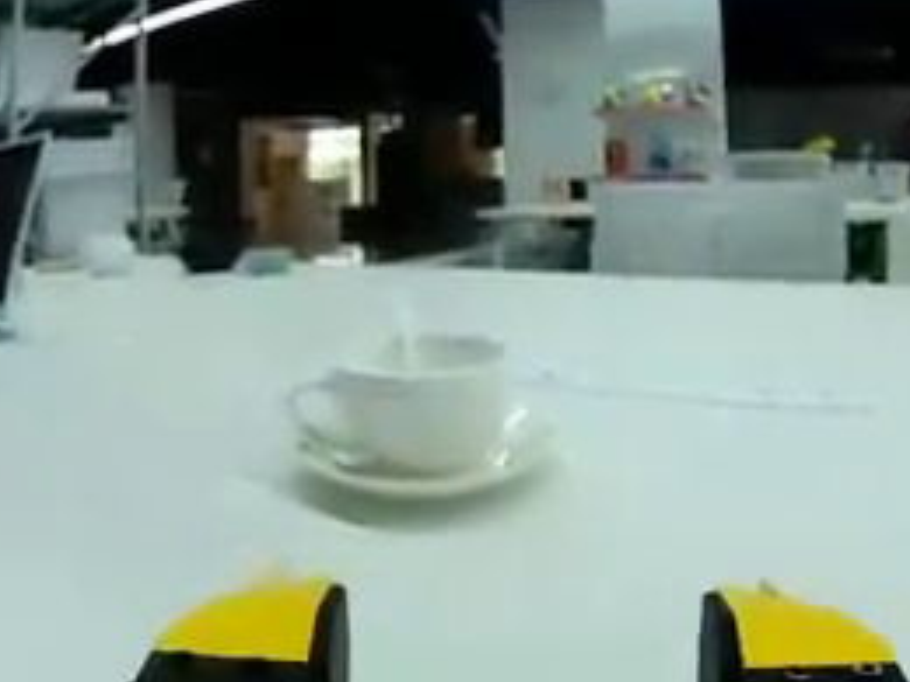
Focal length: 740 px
Q: Estimate the distance from the camera to the saucer. (in inches)
A: 16.4
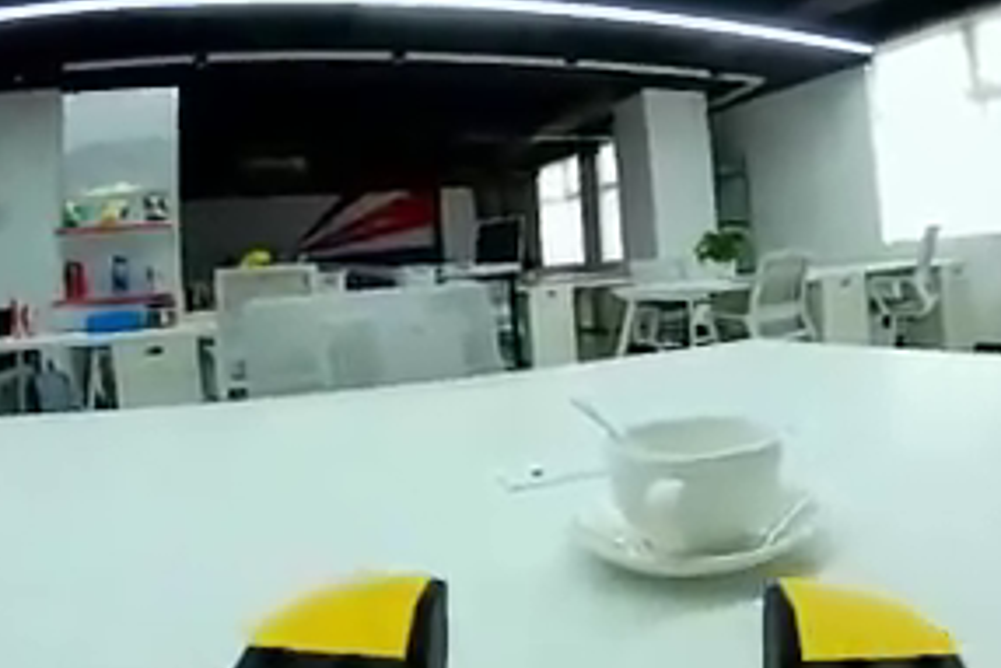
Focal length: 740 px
Q: Estimate the distance from the camera to the white saucer. (in inches)
A: 15.3
